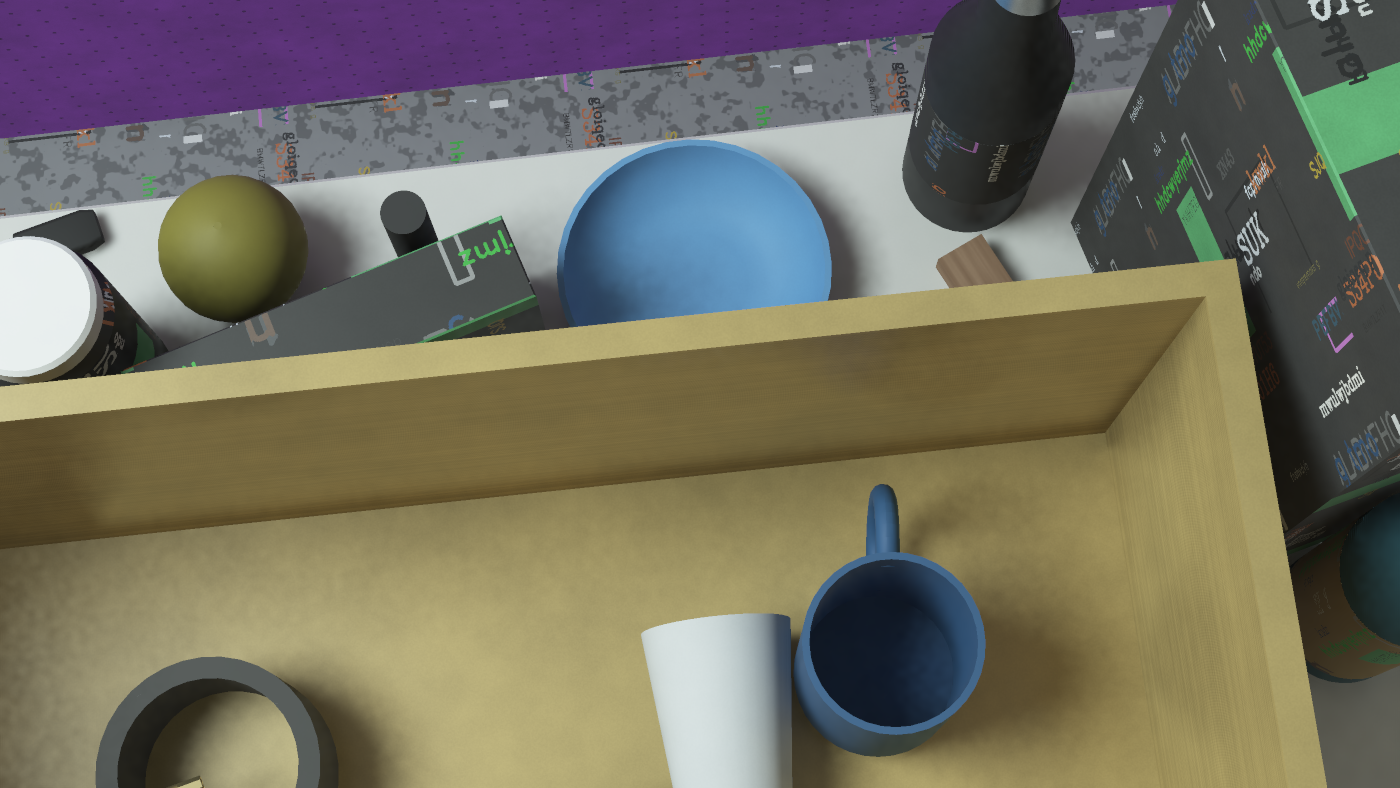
- Which is nearer in depth, the bowl seen at (690, 237) or the surface at (1226, 309)?
A: the bowl seen at (690, 237)
B: the surface at (1226, 309)
- B
- Depth of the mug seen at (887, 645) from the viewer?
A: 99.6cm
B: 47.7cm
- A
- Could you work out the distance between the surface at (1062, 133) and the bowl seen at (690, 237)?
A: 10.4cm
B: 18.3cm
C: 32.4cm
D: 57.3cm
- B
